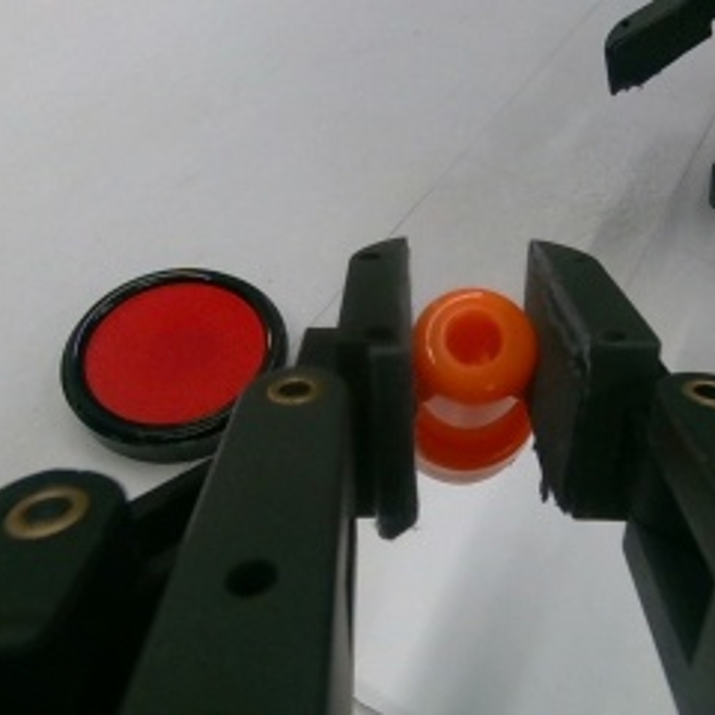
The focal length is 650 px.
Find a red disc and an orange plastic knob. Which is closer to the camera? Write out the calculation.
Red disc: at (180, 344), depth ≈ 20.6 cm
Orange plastic knob: at (472, 332), depth ≈ 10.5 cm
Depths: 10.5 < 20.6
Closer to the camera: orange plastic knob
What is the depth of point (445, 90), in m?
0.323
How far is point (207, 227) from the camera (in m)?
0.253
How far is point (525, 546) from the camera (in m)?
0.189
